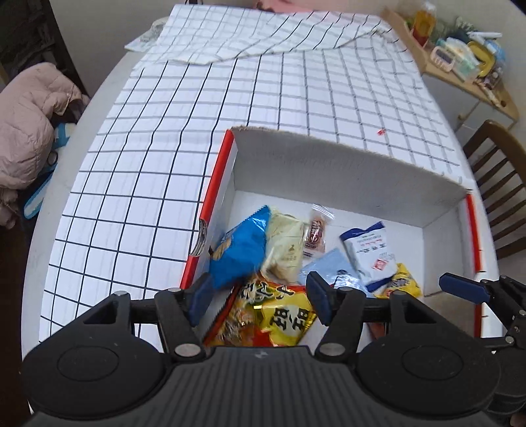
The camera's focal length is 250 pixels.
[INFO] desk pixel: x=164, y=164
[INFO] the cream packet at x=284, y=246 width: 3.7 cm
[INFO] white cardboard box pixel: x=345, y=164
